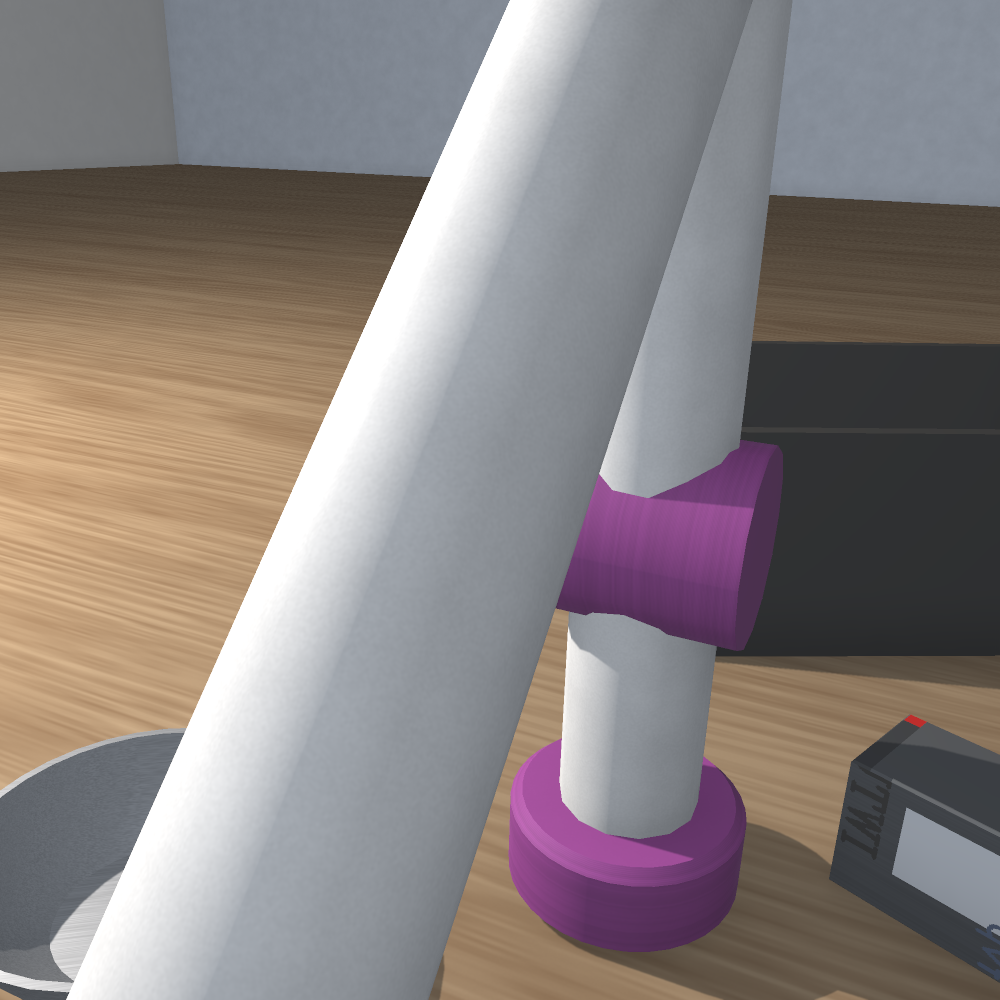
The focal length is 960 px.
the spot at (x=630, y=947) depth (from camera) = 31.1 cm
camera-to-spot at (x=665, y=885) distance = 30.2 cm
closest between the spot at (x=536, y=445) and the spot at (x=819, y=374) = the spot at (x=536, y=445)
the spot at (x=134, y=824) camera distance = 35.3 cm
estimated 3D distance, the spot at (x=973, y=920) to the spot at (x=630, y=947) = 11.0 cm
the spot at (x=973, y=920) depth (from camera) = 30.9 cm
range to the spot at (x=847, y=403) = 64.8 cm
